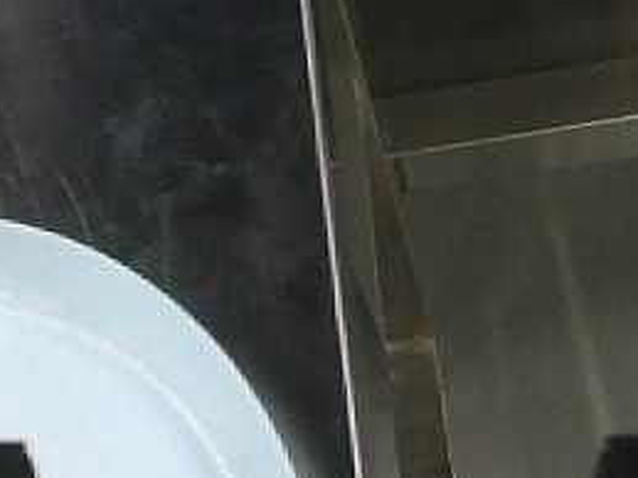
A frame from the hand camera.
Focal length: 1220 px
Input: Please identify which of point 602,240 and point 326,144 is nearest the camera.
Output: Point 326,144.
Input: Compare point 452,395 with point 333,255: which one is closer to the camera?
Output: Point 333,255.
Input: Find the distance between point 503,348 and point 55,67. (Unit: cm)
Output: 82 centimetres.
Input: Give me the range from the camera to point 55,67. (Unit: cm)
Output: 30 centimetres.
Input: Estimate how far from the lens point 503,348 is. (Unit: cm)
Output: 107 centimetres.
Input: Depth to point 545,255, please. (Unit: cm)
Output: 110 centimetres.
